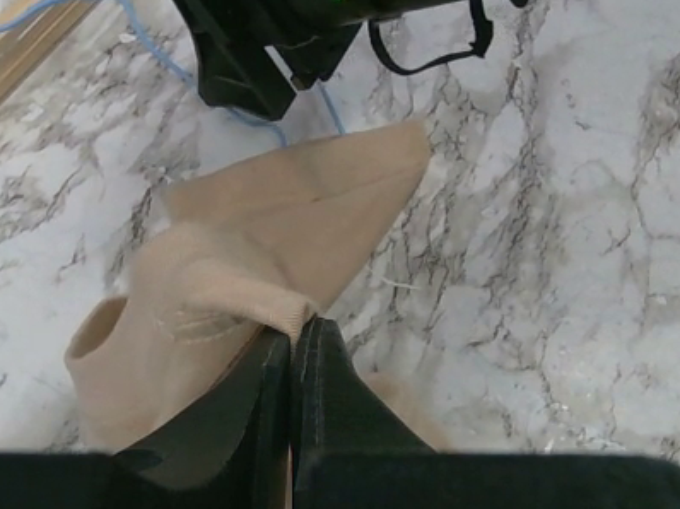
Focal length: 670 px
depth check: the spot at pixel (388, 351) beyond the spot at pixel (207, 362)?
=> yep
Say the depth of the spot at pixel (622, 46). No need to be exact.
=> 50 centimeters
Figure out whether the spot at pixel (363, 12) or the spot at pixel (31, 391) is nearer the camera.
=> the spot at pixel (363, 12)
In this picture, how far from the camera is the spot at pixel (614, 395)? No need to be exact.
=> 41 centimeters
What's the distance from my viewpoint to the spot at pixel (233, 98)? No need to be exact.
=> 39 centimeters
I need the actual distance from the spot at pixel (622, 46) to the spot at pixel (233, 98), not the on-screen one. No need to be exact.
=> 30 centimeters
